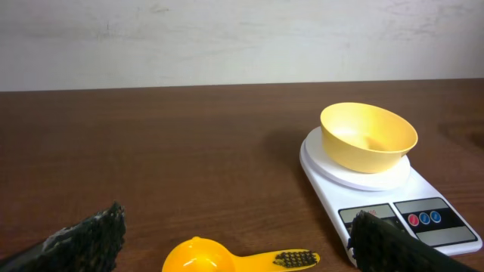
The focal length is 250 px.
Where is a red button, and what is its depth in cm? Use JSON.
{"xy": [414, 222], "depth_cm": 27.5}
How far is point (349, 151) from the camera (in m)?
0.291
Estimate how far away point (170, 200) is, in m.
0.312
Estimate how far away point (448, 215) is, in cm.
28.4
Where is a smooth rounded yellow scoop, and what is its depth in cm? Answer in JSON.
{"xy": [199, 255], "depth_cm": 23.0}
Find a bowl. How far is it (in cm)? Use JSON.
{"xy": [370, 137], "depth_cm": 36.8}
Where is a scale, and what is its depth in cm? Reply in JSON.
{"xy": [392, 193], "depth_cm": 30.3}
